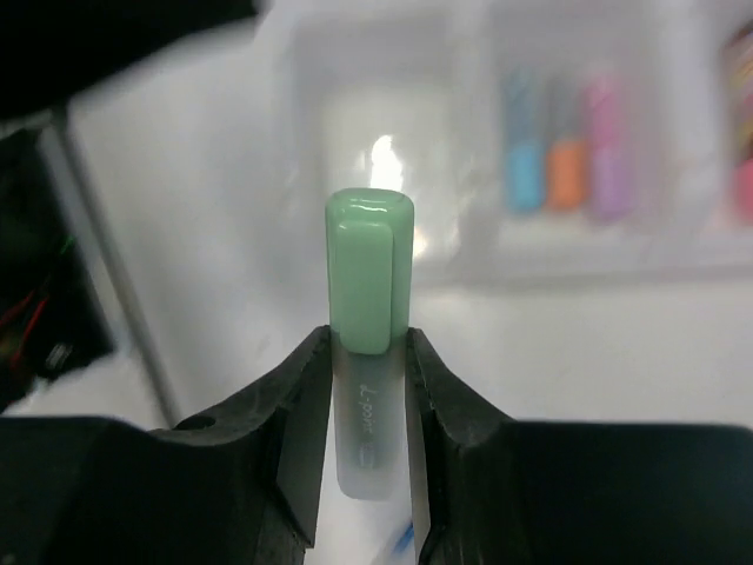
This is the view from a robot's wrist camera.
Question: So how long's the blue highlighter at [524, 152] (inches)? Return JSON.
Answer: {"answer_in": 4.2}

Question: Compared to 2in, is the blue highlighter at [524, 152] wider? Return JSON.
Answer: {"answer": false}

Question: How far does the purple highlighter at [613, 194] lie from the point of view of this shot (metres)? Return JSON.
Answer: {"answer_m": 0.315}

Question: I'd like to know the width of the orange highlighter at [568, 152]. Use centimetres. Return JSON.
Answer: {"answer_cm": 2.4}

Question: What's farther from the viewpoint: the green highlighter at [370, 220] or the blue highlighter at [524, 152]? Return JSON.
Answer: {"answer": "blue highlighter"}

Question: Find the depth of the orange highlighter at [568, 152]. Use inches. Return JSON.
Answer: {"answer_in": 12.6}

